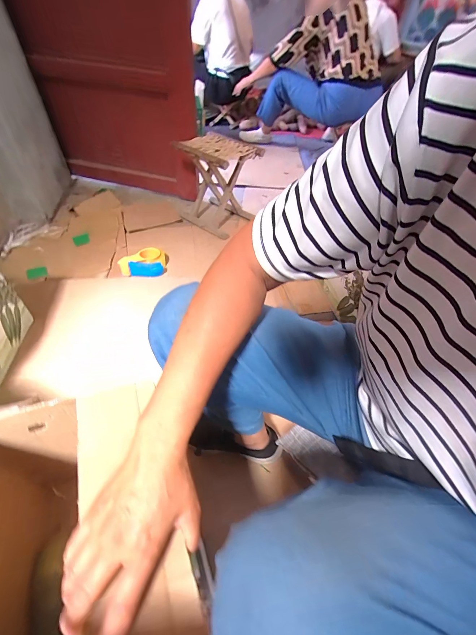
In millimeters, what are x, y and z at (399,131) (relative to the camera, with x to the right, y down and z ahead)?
(103, -118, 179)

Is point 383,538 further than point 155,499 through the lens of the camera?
No

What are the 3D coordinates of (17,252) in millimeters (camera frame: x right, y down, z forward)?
(-874, -259, 1116)

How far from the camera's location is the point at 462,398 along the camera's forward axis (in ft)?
0.75

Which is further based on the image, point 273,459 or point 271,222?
point 273,459

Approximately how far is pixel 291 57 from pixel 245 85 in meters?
0.42

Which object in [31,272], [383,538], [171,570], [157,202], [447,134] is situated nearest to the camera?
[447,134]

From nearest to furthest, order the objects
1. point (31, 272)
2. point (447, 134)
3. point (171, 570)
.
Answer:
point (447, 134), point (171, 570), point (31, 272)

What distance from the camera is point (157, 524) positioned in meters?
0.24

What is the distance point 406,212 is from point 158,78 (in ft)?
4.67

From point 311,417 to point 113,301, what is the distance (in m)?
0.90

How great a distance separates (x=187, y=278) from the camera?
1146 millimetres

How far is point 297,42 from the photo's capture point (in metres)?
1.65

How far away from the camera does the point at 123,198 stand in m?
1.47

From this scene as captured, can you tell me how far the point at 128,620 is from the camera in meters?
0.22

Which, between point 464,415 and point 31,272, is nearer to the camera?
point 464,415

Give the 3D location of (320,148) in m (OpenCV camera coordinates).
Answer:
(0.653, -1.341, 2.236)

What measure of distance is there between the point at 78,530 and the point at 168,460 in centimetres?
10.1

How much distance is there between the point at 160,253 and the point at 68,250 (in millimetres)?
436

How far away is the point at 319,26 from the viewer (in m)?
1.62

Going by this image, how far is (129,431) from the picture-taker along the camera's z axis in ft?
1.17

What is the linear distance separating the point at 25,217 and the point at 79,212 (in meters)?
0.21

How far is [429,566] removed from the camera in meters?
0.19
